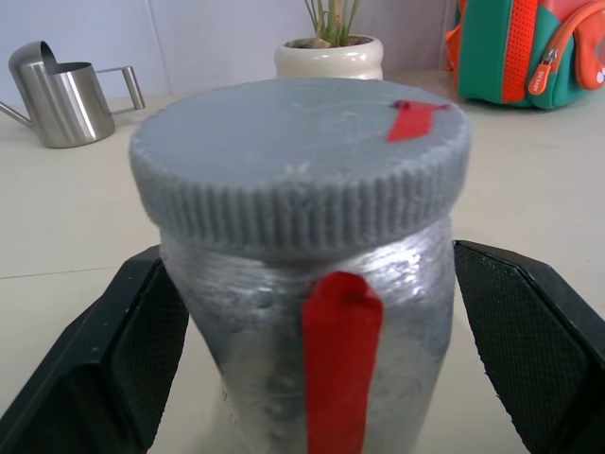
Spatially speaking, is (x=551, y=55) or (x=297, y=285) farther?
(x=551, y=55)

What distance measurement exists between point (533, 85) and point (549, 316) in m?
0.343

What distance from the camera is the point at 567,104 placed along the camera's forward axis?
0.376m

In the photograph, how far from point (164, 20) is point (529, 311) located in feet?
1.954

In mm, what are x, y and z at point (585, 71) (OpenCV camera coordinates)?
(250, -138, 324)

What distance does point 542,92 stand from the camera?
1.076 ft

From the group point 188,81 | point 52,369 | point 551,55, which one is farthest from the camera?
point 188,81

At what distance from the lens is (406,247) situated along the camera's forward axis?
53 millimetres

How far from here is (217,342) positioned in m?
0.065

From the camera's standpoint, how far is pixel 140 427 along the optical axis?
64 mm

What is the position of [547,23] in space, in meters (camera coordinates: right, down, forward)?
(0.209, -0.174, 0.313)

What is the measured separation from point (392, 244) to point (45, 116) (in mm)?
450

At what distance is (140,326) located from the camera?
0.064 meters

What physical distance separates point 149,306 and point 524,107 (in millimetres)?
425

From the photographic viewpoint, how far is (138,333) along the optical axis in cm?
6.4

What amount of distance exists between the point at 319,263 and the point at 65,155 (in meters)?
0.421

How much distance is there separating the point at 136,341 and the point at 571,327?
7.1 centimetres

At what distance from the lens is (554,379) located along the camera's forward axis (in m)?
0.061

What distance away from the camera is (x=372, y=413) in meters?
0.068

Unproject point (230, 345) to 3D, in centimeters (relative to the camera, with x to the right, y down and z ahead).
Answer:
(-1.2, 2.0, 6.4)

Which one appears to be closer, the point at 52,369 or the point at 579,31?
the point at 52,369

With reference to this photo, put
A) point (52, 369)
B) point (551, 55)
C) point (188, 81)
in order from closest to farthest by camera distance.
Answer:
point (52, 369) < point (551, 55) < point (188, 81)

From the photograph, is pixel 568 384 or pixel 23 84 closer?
pixel 568 384
